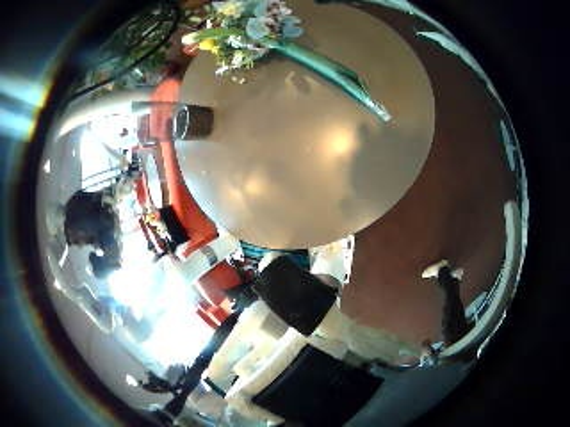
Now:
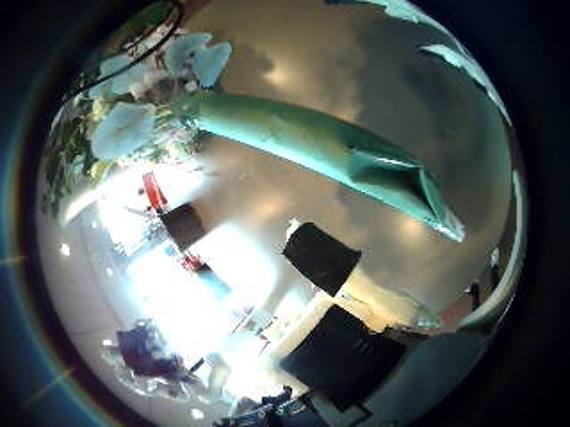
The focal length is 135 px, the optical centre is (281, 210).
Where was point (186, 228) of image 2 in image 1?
[201, 118]
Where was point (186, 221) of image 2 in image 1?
[203, 114]
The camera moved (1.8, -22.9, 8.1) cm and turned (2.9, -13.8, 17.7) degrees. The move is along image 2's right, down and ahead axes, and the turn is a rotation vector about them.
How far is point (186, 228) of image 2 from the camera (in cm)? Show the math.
In image 1: (201, 118)
Lens distortion: too large to triangulate
Estimated depth ≈ 29.7 cm
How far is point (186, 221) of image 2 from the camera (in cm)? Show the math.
In image 1: (203, 114)
Lens distortion: too large to triangulate
Estimated depth ≈ 30.1 cm
